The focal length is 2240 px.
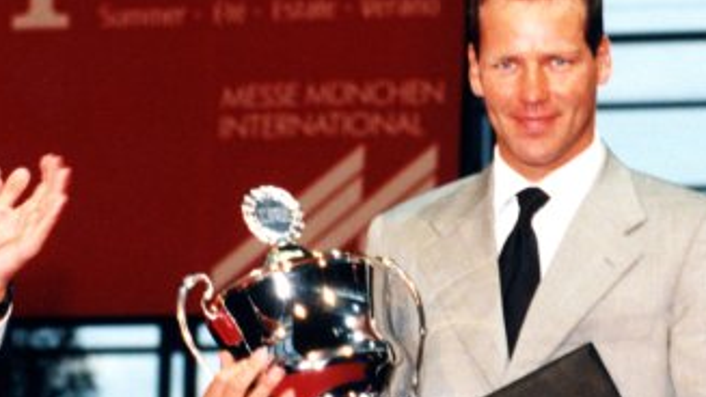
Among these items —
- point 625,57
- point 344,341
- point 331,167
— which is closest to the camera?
point 344,341

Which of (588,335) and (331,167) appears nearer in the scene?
(588,335)

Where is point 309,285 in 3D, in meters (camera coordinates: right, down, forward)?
(-0.06, 0.12, 2.96)

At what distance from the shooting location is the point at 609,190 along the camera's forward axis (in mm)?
3089

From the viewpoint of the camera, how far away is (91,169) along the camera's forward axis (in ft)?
27.3

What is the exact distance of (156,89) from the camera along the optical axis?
835cm

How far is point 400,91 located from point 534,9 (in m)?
5.02

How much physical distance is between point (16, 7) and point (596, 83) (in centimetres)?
560

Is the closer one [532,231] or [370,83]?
[532,231]

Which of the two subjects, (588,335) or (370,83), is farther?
(370,83)

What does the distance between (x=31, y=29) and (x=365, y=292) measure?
565cm

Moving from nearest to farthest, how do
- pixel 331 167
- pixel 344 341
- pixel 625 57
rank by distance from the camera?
pixel 344 341
pixel 331 167
pixel 625 57

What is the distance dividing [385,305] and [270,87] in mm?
5197

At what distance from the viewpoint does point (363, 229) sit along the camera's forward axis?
813cm

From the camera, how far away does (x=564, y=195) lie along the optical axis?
3.13 metres

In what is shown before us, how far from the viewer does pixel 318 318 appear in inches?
115

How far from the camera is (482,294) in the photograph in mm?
3060

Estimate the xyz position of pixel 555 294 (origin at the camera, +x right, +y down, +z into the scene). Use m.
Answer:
(0.27, 0.13, 2.99)

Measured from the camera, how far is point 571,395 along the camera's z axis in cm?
290

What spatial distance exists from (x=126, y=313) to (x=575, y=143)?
5292 millimetres

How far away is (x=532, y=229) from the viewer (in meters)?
3.13

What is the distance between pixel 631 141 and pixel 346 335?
387 inches

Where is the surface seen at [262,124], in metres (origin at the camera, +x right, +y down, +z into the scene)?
(-0.33, -0.27, 8.29)
